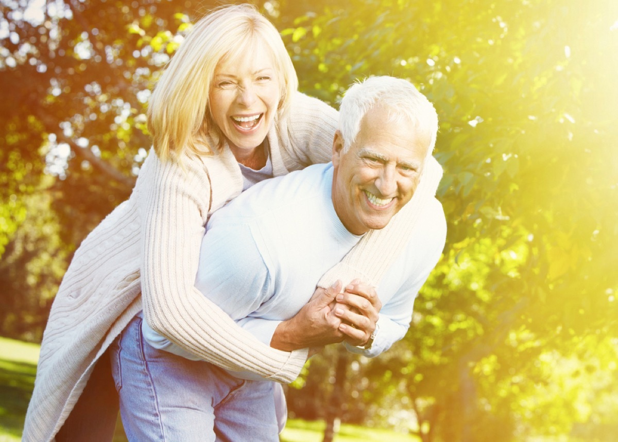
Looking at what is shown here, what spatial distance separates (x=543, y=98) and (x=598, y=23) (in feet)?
1.43

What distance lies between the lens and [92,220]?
11734mm

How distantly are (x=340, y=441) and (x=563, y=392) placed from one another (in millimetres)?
5870

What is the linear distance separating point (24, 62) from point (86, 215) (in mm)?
2756

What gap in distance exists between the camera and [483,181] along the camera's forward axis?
3.32 meters

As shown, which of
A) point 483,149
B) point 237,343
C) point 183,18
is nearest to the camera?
point 237,343

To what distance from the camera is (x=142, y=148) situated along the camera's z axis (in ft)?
19.7

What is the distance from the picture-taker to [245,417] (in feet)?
8.96

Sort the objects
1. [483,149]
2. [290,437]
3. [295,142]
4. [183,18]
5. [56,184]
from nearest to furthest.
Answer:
[295,142] → [483,149] → [183,18] → [56,184] → [290,437]

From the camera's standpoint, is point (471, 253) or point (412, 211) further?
point (471, 253)

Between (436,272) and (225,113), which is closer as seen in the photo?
(225,113)

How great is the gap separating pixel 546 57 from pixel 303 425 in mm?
14903

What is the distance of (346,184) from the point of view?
2330 millimetres

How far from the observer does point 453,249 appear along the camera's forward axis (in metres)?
4.14

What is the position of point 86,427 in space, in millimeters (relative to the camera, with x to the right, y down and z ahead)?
(-946, 879, 2811)

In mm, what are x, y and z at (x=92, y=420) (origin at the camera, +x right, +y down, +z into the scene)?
(-923, 852, 2822)

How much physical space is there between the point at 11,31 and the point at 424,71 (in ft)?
24.8

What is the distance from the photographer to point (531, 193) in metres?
3.54

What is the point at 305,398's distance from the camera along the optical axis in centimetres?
1878

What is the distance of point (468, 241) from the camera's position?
144 inches

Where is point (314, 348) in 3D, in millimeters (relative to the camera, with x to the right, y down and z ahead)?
(23, 493, 2549)

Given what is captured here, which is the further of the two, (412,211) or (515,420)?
(515,420)

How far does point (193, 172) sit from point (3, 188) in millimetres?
10232
